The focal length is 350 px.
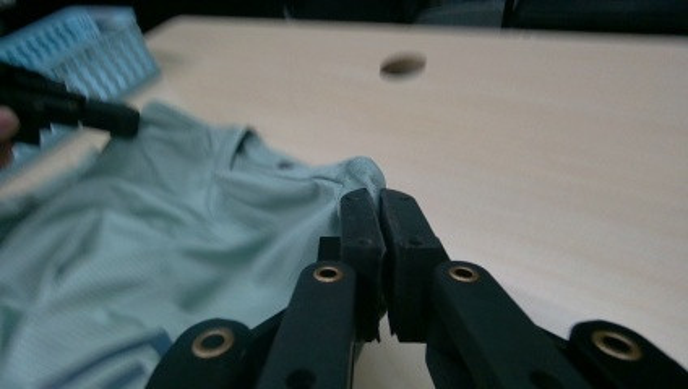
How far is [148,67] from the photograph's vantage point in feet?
1.629

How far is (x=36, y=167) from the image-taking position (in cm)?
41.2

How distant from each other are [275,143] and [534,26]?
2.661 feet

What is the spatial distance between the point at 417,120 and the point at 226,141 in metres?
0.169

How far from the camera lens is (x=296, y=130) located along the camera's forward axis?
0.343 metres

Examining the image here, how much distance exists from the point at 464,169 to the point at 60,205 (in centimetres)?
33.5

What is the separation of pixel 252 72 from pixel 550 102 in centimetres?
34.3

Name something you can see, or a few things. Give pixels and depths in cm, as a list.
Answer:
- shirt [164, 250]: 25.0 cm
- basket [88, 42]: 42.9 cm

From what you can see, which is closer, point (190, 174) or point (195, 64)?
point (190, 174)

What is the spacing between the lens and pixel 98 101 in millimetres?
296

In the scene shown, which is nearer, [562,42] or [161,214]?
[161,214]

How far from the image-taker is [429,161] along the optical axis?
0.273 m

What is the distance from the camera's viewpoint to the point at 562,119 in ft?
0.893

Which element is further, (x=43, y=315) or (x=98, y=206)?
(x=98, y=206)

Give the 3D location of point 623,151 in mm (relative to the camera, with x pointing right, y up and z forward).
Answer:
(191, 30, 237)

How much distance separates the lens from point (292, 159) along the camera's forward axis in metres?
0.307

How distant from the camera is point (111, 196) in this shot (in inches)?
11.71

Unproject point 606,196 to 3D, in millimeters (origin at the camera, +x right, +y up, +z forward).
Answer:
(164, -1, 217)
